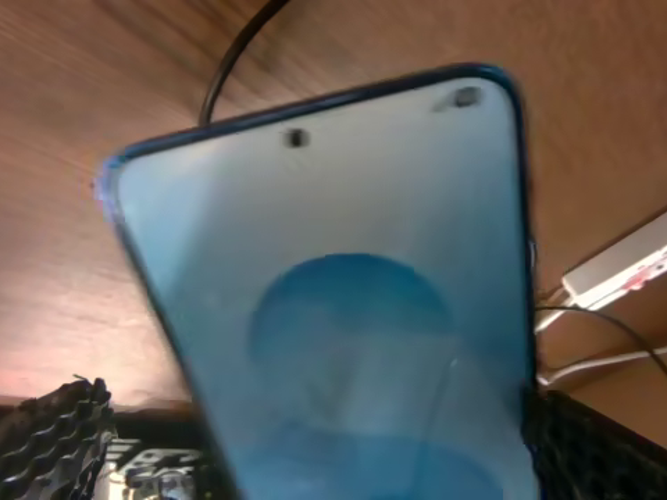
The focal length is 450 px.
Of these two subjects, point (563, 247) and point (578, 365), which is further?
point (578, 365)

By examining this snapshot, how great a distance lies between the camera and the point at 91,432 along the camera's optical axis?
3.65 inches

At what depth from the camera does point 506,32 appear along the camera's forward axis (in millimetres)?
212

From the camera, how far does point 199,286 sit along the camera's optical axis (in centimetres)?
9.3

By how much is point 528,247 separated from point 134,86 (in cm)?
16.8

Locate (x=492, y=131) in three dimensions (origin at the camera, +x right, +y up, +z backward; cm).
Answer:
(2.7, 2.0, -7.8)

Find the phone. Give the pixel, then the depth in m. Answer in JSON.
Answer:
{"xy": [339, 278], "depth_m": 0.092}

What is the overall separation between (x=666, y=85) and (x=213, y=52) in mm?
259

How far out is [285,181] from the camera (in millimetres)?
83

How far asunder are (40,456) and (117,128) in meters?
0.15

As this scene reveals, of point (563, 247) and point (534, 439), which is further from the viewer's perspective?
point (563, 247)

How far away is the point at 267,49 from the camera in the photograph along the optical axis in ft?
0.61

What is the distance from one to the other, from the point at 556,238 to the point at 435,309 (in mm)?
314

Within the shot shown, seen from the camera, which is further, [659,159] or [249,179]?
[659,159]

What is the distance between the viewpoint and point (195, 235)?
8.8cm

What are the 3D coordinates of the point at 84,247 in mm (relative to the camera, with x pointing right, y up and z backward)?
(-136, 1, -242)

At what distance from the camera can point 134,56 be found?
0.575 ft

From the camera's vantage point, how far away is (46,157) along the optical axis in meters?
0.20
